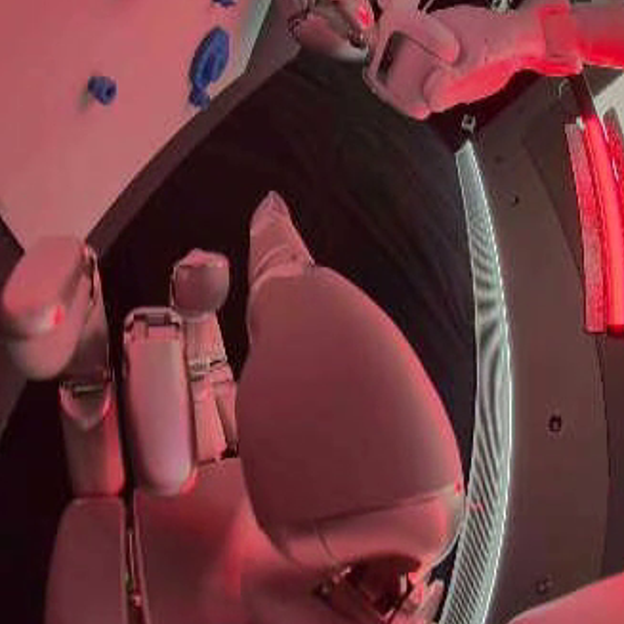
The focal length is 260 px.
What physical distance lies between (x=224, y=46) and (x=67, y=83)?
0.638ft

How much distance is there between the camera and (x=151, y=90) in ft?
0.535

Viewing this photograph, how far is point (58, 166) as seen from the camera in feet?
0.334

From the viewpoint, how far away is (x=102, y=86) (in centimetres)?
9.2

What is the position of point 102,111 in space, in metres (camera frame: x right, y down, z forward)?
(-0.142, -0.115, 0.118)

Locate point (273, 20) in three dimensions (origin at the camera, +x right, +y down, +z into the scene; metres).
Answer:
(-0.048, -0.423, 0.345)

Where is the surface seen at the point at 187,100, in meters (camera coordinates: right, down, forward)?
(-0.140, -0.205, 0.240)

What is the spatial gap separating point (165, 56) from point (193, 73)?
62 mm

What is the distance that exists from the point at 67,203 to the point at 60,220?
1.3cm

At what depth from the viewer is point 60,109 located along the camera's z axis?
0.262ft

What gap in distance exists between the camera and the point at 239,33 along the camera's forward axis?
24.7cm

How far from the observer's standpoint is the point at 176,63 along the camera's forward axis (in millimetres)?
172

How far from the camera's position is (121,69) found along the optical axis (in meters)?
0.112

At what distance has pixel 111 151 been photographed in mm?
157

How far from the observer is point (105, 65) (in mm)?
96
